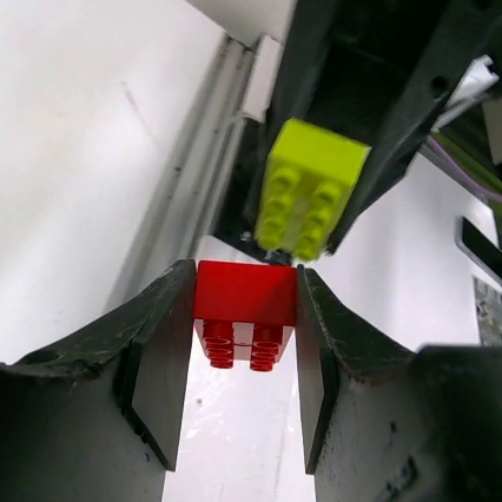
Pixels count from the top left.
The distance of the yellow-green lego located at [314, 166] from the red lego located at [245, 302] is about 5.5 cm.
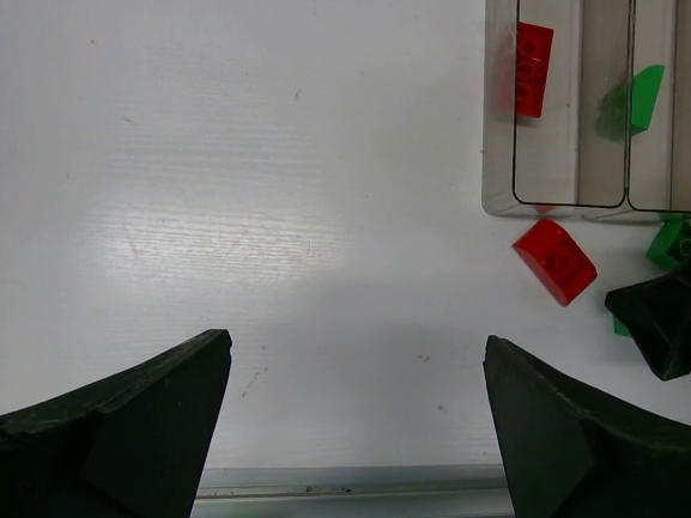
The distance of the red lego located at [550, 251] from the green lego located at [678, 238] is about 10.8 cm.
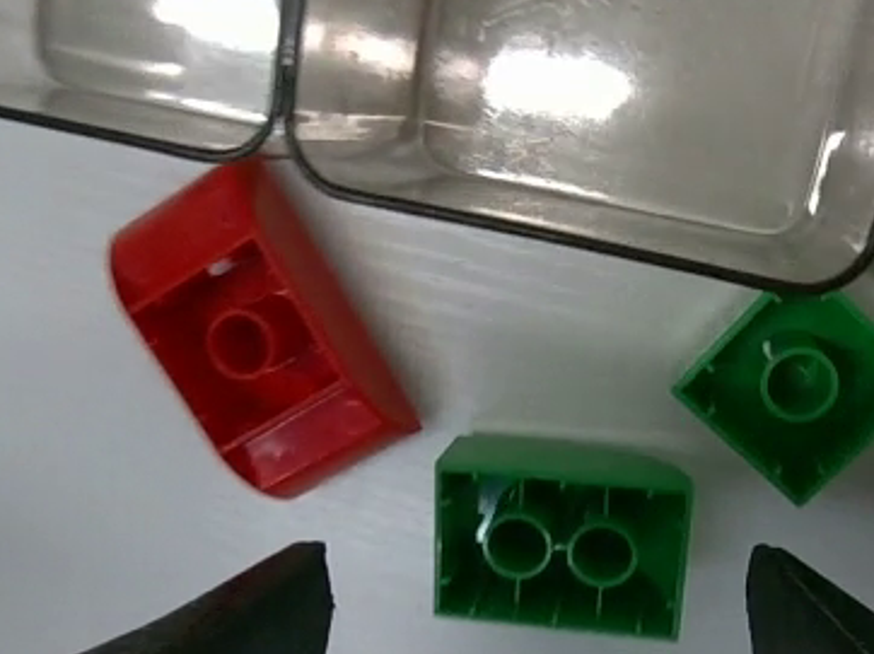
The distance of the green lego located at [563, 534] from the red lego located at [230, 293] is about 7.5 cm.
